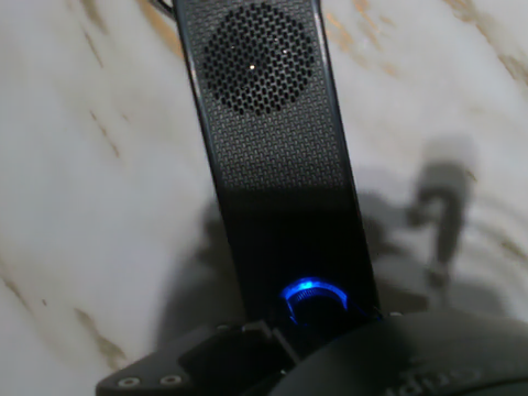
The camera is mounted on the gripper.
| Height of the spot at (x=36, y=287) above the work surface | 0.000 m |
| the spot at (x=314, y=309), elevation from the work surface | 0.070 m |
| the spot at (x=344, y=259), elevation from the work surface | 0.055 m |
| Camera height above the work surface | 0.268 m |
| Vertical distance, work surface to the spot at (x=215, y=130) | 0.056 m |
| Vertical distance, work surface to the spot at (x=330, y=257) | 0.055 m |
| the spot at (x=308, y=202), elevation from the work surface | 0.055 m |
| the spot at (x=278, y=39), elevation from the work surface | 0.055 m |
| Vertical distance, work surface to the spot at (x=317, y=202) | 0.055 m |
